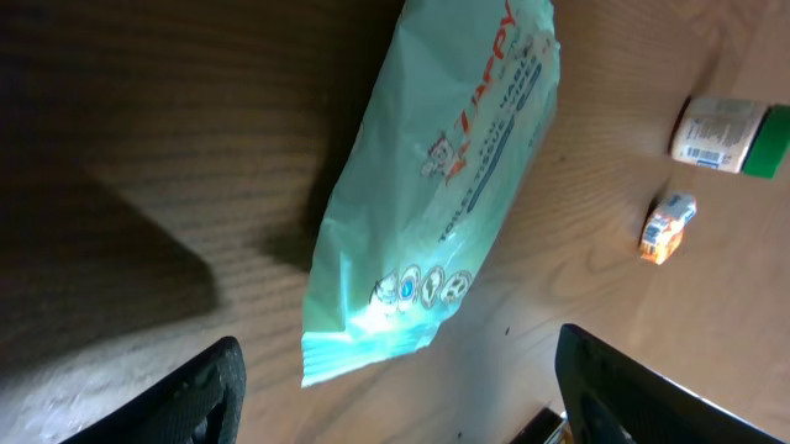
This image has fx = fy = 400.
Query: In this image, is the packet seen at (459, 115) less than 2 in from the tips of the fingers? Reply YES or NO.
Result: NO
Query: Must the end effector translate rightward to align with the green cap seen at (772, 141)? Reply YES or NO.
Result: YES
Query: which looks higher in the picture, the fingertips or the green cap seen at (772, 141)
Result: the green cap seen at (772, 141)
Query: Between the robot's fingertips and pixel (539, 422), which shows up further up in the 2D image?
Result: the robot's fingertips
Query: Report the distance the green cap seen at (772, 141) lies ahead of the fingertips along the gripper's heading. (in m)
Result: 0.268 m
